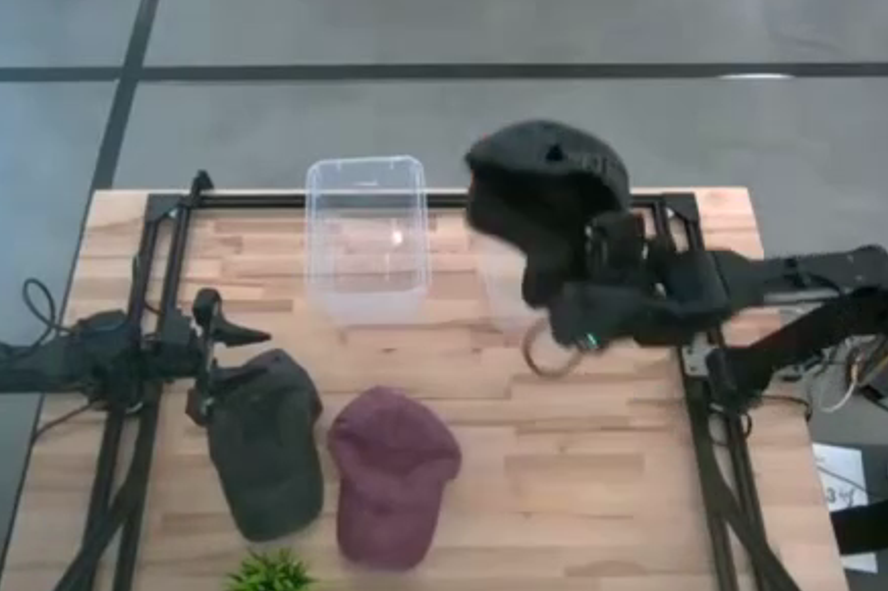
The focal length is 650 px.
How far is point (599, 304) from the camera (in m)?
0.615
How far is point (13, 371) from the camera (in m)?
0.856
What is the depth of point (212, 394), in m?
0.852
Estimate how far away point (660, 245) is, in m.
0.753
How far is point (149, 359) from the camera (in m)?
0.852
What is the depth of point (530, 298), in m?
0.743
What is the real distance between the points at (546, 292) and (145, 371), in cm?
52.8
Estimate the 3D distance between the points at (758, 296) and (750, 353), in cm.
30.9
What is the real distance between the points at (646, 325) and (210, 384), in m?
0.531
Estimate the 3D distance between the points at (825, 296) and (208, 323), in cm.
73.8
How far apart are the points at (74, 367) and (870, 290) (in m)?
0.916
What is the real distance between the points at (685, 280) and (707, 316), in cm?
3.9
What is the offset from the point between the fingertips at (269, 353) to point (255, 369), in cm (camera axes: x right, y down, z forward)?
-1.5, 2.0, -2.1
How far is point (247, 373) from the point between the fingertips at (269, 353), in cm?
4.3
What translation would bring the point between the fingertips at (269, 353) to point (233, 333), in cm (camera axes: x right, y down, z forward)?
-5.1, -2.8, 0.2
